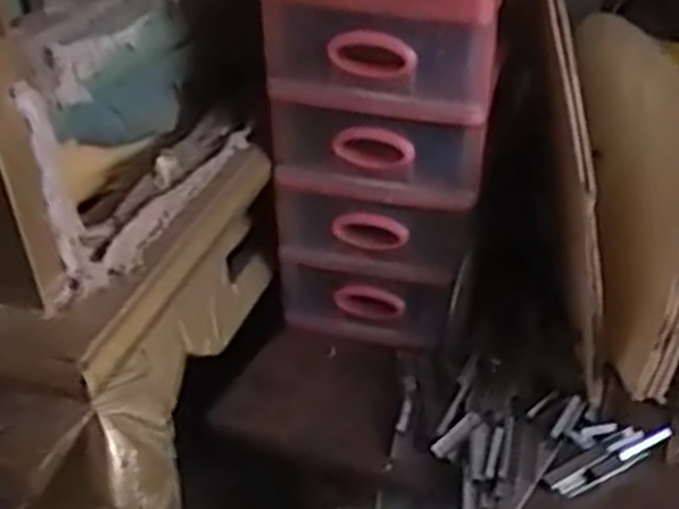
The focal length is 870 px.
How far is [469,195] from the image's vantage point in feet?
1.777

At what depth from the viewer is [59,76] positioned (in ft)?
1.473

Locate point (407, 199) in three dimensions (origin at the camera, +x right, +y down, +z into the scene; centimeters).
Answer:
(4.3, -3.3, 54.3)

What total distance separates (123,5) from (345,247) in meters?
0.188

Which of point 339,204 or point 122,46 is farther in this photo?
point 339,204

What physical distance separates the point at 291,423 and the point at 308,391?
0.031 metres

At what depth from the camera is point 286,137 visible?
1.819ft

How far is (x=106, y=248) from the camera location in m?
0.454

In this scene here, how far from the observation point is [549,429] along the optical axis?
1.712 feet

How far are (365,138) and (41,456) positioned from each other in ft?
0.815

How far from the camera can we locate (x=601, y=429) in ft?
1.712

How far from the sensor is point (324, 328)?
2.008ft

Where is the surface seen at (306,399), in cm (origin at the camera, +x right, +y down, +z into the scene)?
(-2.0, 9.6, 57.8)

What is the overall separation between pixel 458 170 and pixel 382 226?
61 mm

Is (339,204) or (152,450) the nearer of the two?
(152,450)

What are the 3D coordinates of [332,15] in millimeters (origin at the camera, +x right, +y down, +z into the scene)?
(-1, -130, 503)

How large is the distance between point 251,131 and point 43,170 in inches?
6.98

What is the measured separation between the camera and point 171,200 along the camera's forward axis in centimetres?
49.6

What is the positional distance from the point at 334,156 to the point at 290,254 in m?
0.085

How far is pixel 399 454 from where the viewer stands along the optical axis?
52.3cm
